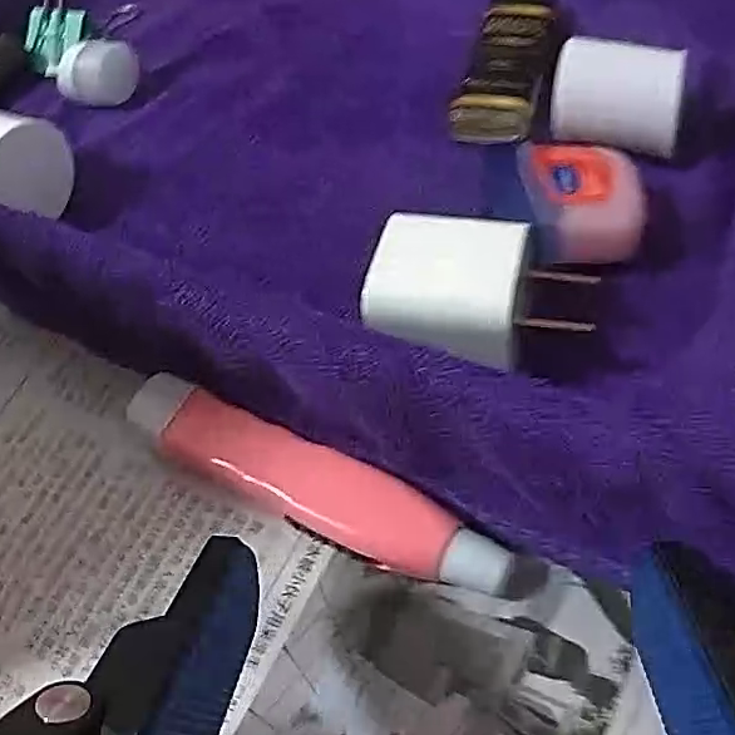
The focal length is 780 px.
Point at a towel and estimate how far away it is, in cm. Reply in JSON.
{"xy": [301, 26], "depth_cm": 26.1}
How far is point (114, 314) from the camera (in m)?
0.156
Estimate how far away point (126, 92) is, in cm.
24.1
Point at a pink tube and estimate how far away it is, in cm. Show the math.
Pixel: (350, 502)
Opposite edges: (303, 526), (337, 452)
Size in the image = sqrt((337 - 303)**2 + (526 - 452)**2) = 81 px
Actual size ~ 1.6 cm
Distance from the camera = focal length * actual size / size in the image = 780 * 1.6 / 81 = 15.4 cm
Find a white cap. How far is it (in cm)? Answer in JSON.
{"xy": [615, 94], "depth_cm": 18.1}
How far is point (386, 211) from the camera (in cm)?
19.5
